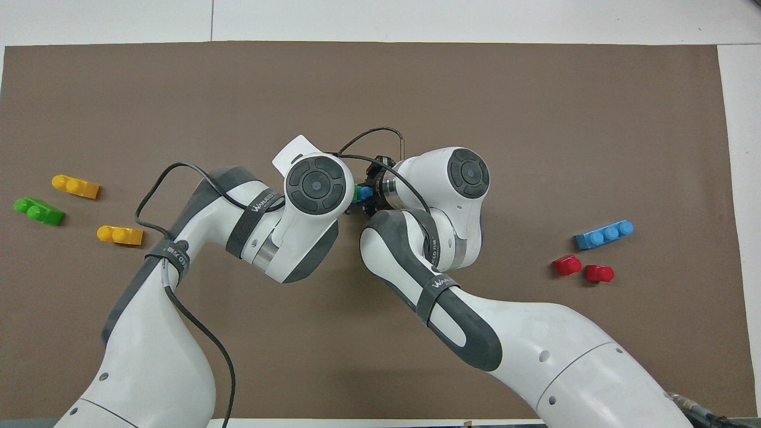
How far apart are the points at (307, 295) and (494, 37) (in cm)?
69.6
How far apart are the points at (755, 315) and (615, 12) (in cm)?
70.9
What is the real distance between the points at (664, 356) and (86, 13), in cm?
144.6
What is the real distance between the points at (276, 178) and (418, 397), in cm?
53.9
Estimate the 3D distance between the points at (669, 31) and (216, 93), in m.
1.013
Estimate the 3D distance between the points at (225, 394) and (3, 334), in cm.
47.3
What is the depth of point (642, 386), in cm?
36.0
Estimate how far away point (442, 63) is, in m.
0.894
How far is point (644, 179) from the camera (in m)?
0.872
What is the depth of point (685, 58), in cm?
89.6
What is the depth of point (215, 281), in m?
0.841
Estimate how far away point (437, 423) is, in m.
0.813
